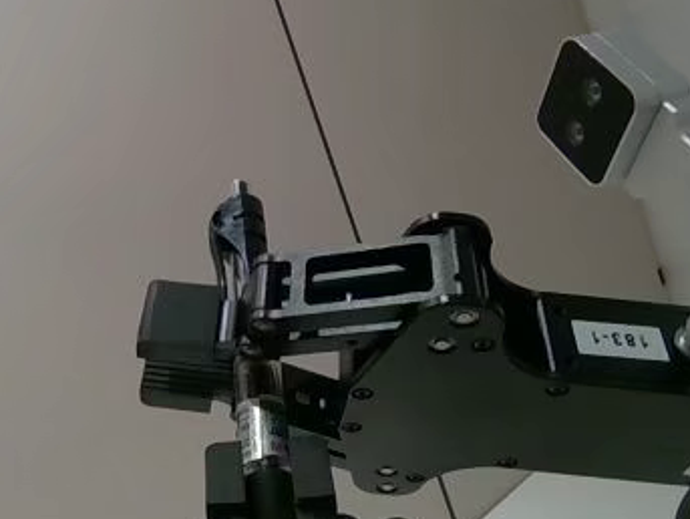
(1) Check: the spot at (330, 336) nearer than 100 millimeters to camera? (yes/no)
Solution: no
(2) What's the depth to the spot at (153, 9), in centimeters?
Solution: 50.8 centimeters
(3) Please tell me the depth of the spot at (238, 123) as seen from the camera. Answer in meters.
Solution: 0.542 meters
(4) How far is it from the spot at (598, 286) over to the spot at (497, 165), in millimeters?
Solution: 172 millimeters
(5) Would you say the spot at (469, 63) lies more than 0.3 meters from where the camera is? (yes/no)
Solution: yes
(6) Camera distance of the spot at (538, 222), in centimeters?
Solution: 75.9 centimeters
